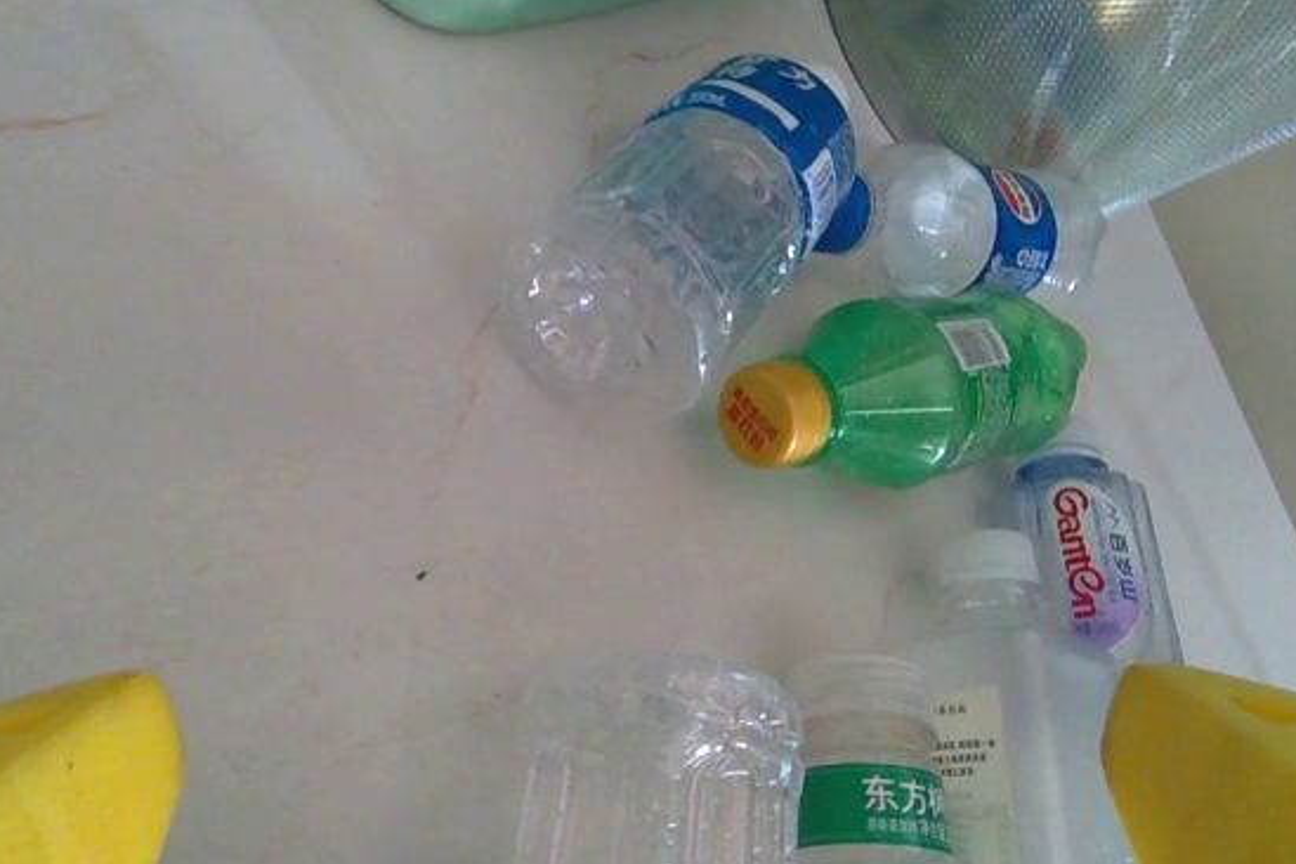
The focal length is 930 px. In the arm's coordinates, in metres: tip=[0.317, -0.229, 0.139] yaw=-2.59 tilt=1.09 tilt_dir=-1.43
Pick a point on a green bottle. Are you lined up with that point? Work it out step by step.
Green bottle: at (919, 385)
Where the gripper would land if lowered straight down: (256, 794)
Gap right in the image ≈ 0.153 m
Gap up in the image ≈ 0.113 m
Image right, in the arm's axes = (cos(yaw), sin(yaw)) = (cos(-2.59), sin(-2.59)) = (-0.852, -0.524)
Image up, in the arm's axes = (-sin(yaw), cos(yaw)) = (0.524, -0.852)
Move = gap right × image right + gap up × image up = 0.153 × (-0.852, -0.524) + 0.113 × (0.524, -0.852) = (-0.071, -0.176) m
New position = tip + move = (0.317, -0.229) + (-0.071, -0.176) = (0.246, -0.405) m
Distance to move = √((-0.071)² + (-0.176)²) = 0.190 m
Lined up (within 0.02 m)? 0.190 ≥ 0.02, so no
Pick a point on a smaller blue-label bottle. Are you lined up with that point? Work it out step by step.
Smaller blue-label bottle: at (990, 230)
Where the gripper would land if lowered straight down: (256, 794)
Gap right in the image ≈ 0.216 m
Gap up in the image ≈ 0.199 m
Image right, in the arm's axes = (cos(yaw), sin(yaw)) = (cos(-2.59), sin(-2.59)) = (-0.852, -0.524)
Image up, in the arm's axes = (-sin(yaw), cos(yaw)) = (0.524, -0.852)
Move = gap right × image right + gap up × image up = 0.216 × (-0.852, -0.524) + 0.199 × (0.524, -0.852) = (-0.080, -0.283) m
New position = tip + move = (0.317, -0.229) + (-0.080, -0.283) = (0.237, -0.512) m
Distance to move = √((-0.080)² + (-0.283)²) = 0.294 m
Lined up (within 0.02 m)? 0.294 ≥ 0.02, so no
